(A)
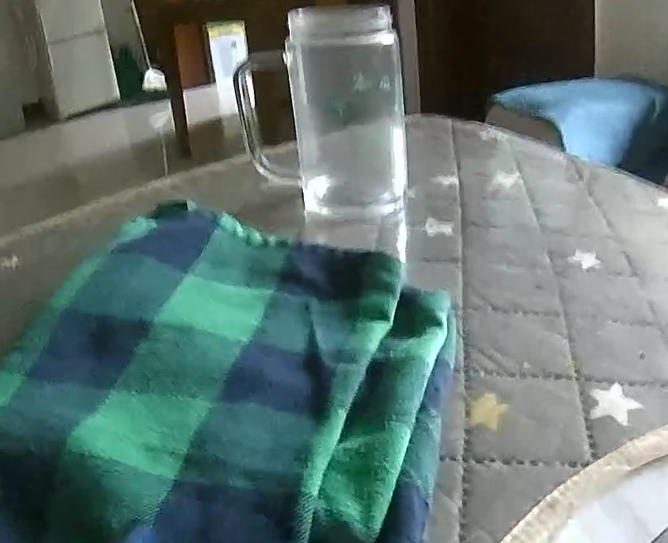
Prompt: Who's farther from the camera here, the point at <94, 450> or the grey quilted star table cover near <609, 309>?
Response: grey quilted star table cover near <609, 309>

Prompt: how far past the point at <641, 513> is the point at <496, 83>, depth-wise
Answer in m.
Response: 2.350

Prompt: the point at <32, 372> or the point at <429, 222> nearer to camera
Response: point at <32, 372>

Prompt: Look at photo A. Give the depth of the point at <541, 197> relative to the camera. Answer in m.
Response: 0.463

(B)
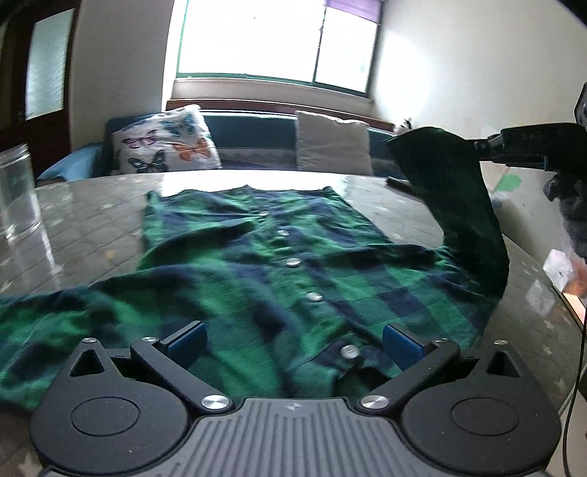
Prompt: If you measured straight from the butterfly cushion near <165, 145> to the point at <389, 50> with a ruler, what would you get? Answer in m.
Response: 2.447

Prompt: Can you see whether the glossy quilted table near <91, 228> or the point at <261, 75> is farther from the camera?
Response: point at <261, 75>

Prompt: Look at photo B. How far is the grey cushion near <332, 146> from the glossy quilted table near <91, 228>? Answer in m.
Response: 1.786

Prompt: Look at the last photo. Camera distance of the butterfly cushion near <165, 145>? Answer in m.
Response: 1.356

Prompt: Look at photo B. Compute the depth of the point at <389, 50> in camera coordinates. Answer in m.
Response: 2.138

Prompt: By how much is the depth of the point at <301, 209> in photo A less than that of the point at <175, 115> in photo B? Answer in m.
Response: 0.970

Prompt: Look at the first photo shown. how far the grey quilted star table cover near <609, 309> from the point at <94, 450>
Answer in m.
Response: 0.272

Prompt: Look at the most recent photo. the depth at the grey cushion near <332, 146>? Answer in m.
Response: 1.840

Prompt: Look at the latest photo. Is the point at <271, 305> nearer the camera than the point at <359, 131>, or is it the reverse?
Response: point at <271, 305>

